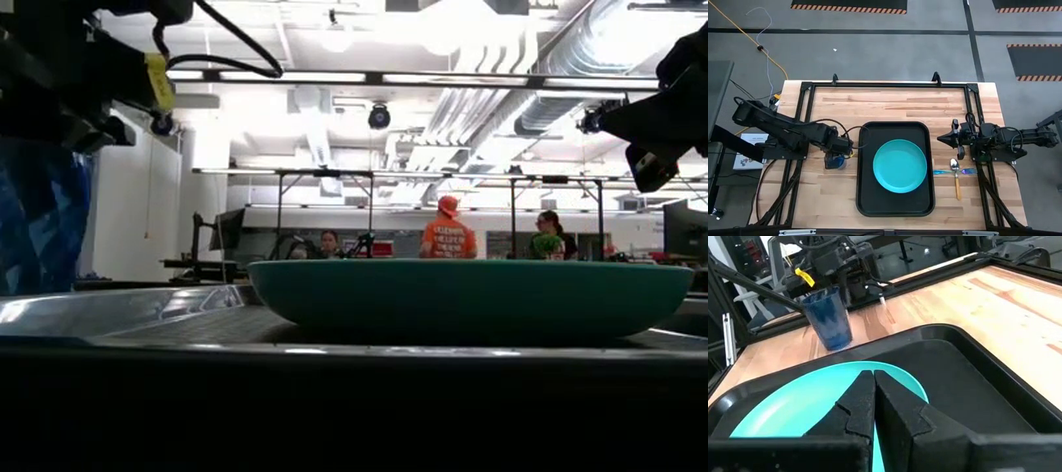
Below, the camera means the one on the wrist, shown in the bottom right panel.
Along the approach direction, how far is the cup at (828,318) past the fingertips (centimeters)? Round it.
39 centimeters
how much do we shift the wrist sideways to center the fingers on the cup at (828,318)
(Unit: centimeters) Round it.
5 centimeters left
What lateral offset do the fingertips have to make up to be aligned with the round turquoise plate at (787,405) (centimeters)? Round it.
10 centimeters left
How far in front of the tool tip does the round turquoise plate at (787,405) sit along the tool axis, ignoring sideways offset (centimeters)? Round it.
24 centimeters
